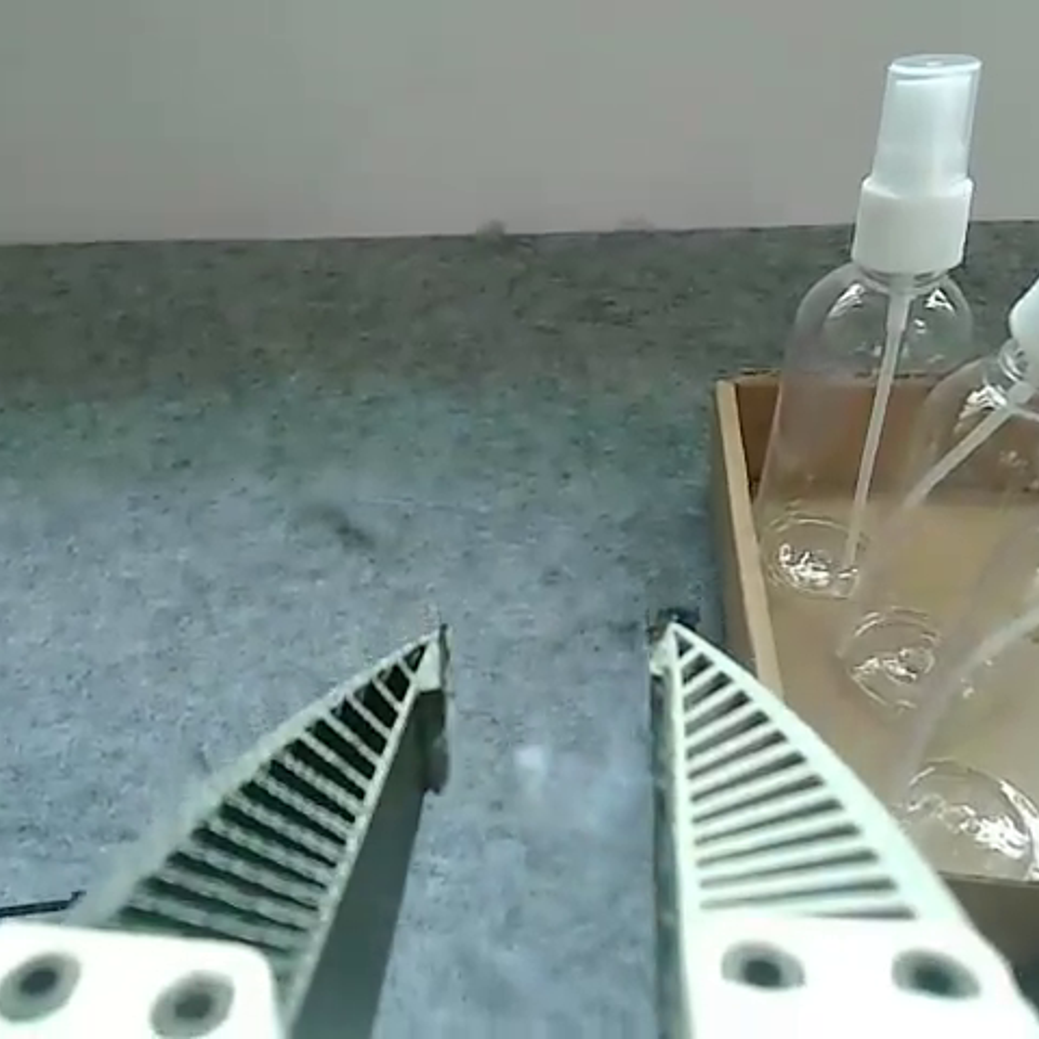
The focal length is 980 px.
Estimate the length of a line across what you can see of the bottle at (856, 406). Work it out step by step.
True size ≈ 14.1 cm
Edges: (789, 587), (978, 82)
Apparent size = √((978 - 789)² + (587 - 82)²) = 539 px
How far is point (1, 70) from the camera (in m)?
0.40
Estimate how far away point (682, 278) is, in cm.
40.6
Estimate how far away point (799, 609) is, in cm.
27.9
